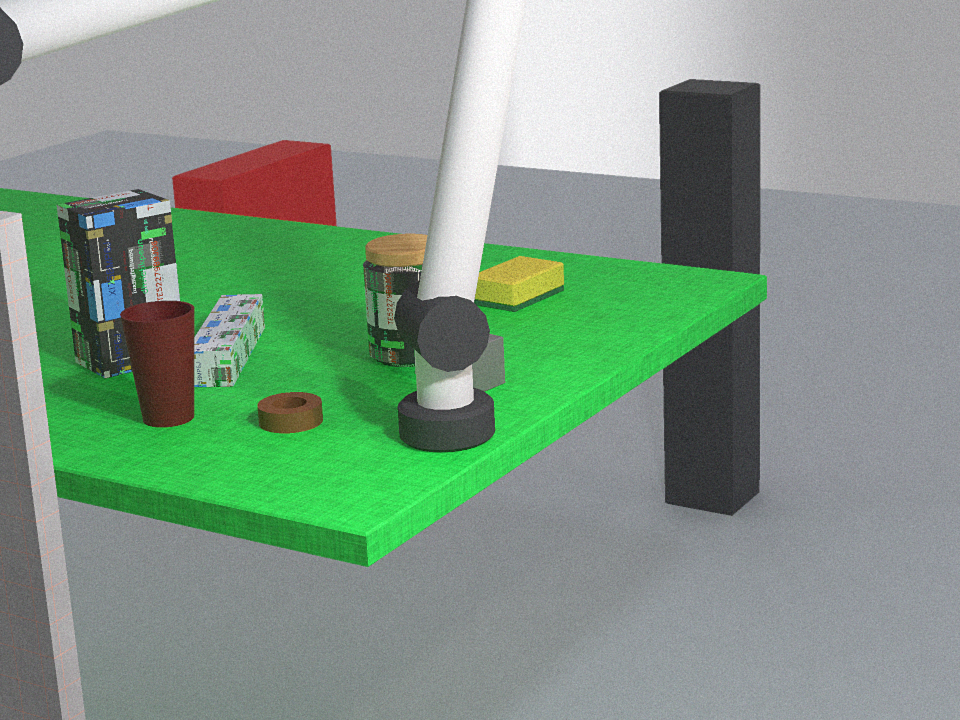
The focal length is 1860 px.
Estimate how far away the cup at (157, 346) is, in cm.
177.1
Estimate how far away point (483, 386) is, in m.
1.79
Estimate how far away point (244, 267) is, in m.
2.26
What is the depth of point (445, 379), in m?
1.64
